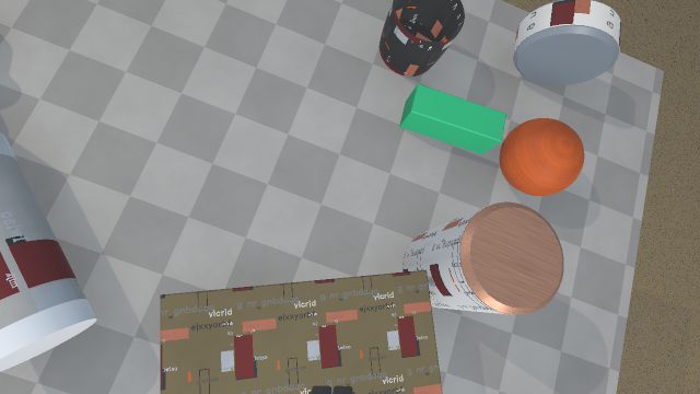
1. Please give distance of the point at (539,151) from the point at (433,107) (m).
0.091 m
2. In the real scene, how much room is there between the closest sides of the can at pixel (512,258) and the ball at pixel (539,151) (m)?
0.059 m
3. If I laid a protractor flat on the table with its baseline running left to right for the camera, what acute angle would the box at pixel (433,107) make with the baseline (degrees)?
15°
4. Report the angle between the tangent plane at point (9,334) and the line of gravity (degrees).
83°
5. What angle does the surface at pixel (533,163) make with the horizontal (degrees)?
51°
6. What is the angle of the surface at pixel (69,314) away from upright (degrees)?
30°
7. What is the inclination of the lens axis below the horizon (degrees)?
74°
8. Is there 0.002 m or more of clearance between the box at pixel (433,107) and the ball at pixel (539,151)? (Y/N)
Y
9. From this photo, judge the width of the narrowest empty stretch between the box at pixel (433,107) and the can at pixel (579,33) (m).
0.062 m
